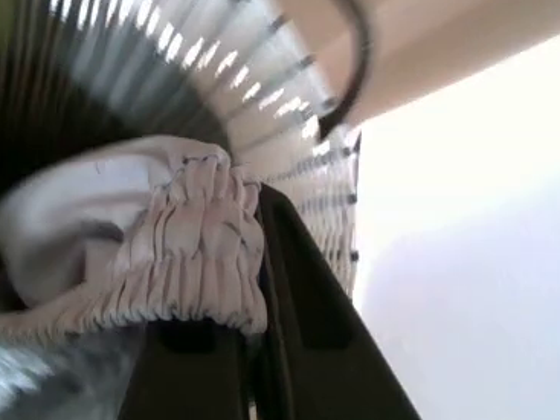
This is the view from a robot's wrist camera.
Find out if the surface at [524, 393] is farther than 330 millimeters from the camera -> Yep.
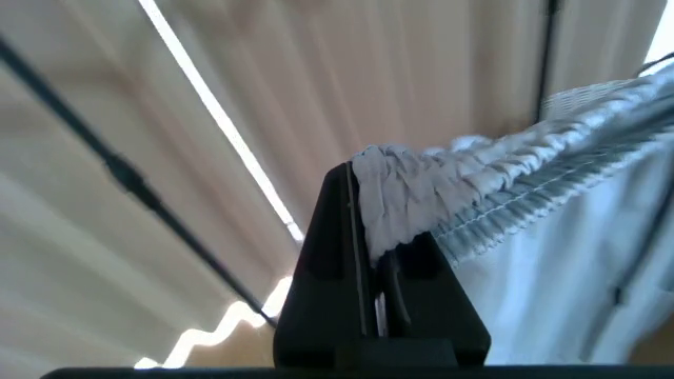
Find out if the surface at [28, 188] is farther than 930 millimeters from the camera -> Nope.
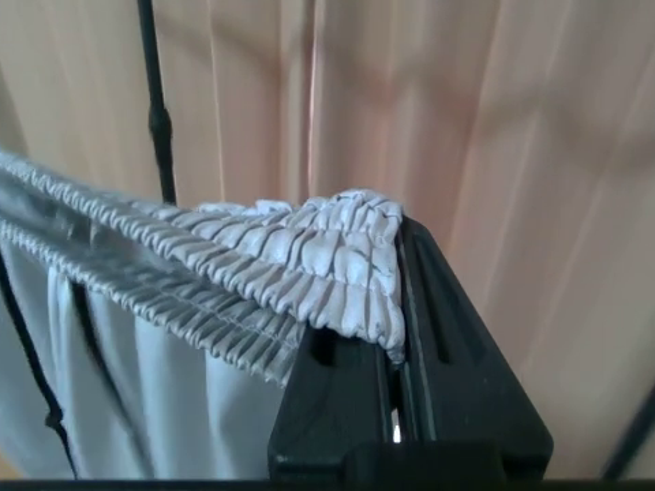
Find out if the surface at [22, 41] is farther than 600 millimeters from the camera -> Yep.
